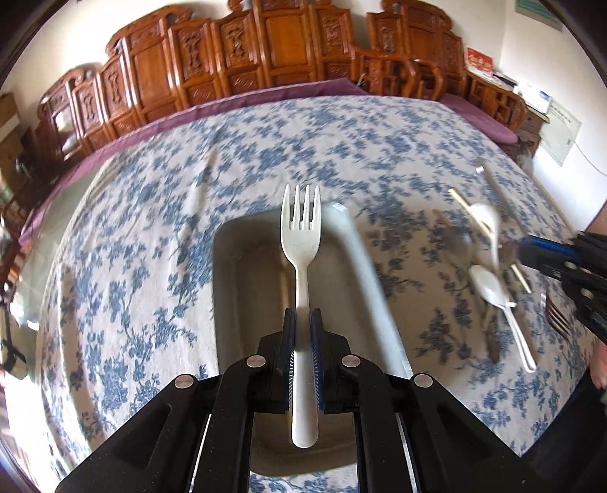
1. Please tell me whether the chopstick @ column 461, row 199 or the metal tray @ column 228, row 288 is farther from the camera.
chopstick
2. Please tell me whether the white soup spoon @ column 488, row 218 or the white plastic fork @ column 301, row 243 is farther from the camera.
white soup spoon
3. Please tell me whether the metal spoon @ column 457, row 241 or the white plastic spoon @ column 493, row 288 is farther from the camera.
metal spoon
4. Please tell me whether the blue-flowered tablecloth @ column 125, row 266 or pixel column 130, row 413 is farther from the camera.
blue-flowered tablecloth @ column 125, row 266
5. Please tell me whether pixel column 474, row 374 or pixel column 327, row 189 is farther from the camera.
pixel column 327, row 189
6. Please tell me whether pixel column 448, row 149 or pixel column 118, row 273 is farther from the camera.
pixel column 448, row 149
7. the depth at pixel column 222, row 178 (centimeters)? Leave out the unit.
32.9
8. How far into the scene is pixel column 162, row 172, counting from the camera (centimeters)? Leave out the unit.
36.2
